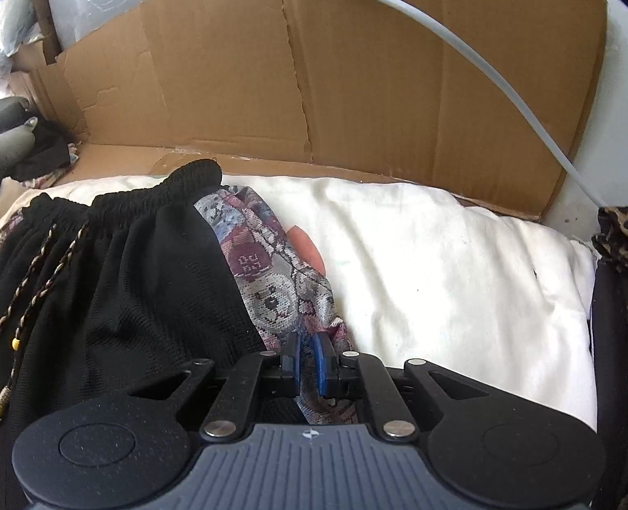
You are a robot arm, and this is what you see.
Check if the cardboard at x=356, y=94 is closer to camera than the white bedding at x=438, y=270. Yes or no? No
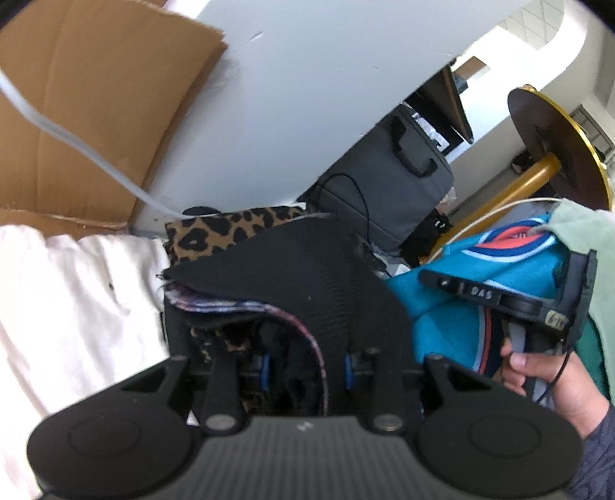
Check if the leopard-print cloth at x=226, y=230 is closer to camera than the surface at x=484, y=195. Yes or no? Yes
